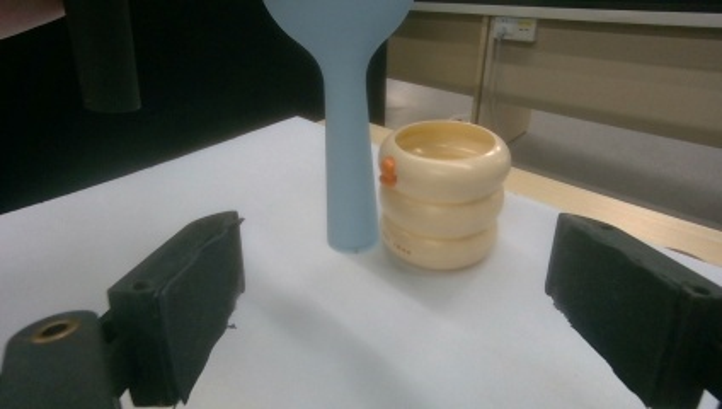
Operator: Give me the range from the camera to the surface at <205, 171>. Reply in plain English.
Robot: The distance between the lens and the surface at <205, 171> is 483 millimeters.
Operator: Give me the range from the camera to the cream ringed cup holder seen at <441, 195>. Reply in plain English.
Robot: The distance between the lens and the cream ringed cup holder seen at <441, 195> is 261 millimeters.
Operator: Give me the range from the camera to the handle seen at <351, 145>. Reply in plain English.
Robot: The distance between the lens and the handle seen at <351, 145> is 181 millimeters.
Operator: Give me the range from the camera to the surface at <101, 261>. Reply in plain English.
Robot: The distance between the lens and the surface at <101, 261> is 337 millimeters.
Operator: Give me the range from the camera to the surface at <392, 237>. Reply in plain English.
Robot: The distance between the lens and the surface at <392, 237> is 307 millimeters.
Operator: Give me the range from the camera to the surface at <583, 321>. Reply in plain English.
Robot: The distance between the lens and the surface at <583, 321> is 83 millimeters.
